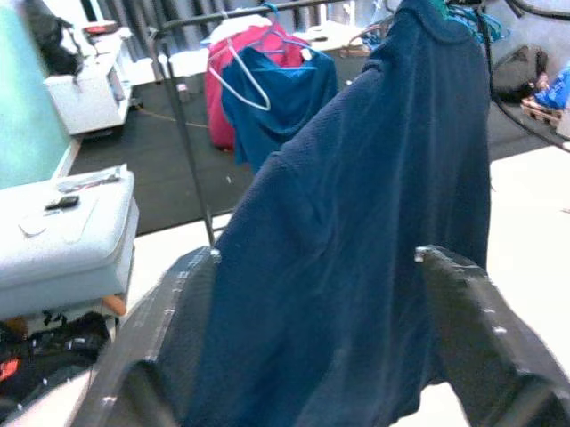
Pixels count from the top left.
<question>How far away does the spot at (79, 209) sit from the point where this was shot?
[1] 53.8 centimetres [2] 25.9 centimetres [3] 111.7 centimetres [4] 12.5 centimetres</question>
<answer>3</answer>
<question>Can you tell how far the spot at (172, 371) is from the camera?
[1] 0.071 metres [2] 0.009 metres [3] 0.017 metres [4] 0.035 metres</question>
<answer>1</answer>
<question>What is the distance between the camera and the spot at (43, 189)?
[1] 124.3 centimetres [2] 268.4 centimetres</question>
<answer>1</answer>
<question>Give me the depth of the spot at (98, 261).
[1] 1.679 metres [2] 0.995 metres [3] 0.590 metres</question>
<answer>2</answer>
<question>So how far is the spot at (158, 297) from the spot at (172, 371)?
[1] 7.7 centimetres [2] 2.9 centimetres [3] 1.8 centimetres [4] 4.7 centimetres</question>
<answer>3</answer>
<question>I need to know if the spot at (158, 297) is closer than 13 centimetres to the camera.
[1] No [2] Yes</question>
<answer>2</answer>
